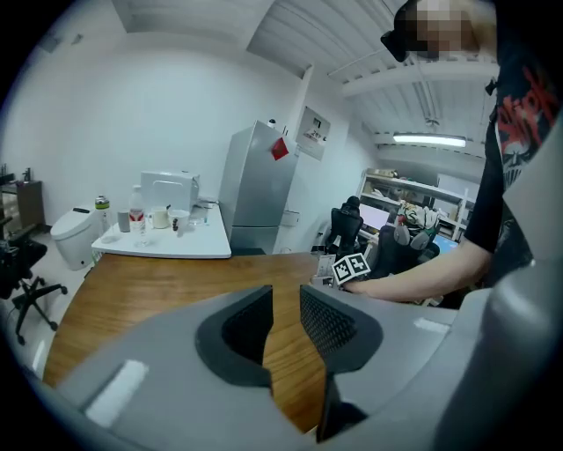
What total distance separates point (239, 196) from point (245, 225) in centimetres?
26.2

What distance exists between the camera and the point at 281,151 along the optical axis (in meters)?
1.054

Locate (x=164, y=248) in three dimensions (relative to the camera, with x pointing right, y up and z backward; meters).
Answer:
(-0.463, -0.103, -0.414)

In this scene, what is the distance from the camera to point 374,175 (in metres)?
2.395

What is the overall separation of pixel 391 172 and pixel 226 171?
9.587 feet

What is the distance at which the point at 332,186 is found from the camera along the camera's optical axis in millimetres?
2073

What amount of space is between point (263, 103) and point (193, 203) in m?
1.404

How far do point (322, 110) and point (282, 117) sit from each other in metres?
0.589

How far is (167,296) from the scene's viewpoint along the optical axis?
10.76 inches

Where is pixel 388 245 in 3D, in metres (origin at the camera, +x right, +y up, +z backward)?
(0.925, -0.199, -0.979)

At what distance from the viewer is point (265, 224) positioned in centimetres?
124.3

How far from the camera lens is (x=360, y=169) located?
2.489 metres

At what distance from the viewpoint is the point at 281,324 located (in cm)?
31.2

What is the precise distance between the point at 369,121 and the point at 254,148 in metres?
2.930

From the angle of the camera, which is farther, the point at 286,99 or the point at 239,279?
the point at 286,99

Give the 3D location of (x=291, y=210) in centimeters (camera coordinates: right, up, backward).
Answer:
(12.2, 16.1, -181.4)

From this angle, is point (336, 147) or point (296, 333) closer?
point (296, 333)

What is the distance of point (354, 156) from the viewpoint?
7.486 feet

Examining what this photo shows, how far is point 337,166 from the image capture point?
6.419 feet

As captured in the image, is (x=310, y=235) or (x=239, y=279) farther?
(x=310, y=235)

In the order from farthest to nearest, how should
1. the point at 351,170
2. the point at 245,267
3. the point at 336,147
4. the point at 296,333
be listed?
1. the point at 351,170
2. the point at 336,147
3. the point at 245,267
4. the point at 296,333

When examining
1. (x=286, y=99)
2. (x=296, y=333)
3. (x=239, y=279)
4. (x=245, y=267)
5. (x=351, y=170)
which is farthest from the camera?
(x=351, y=170)

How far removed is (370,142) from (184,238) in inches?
144.85
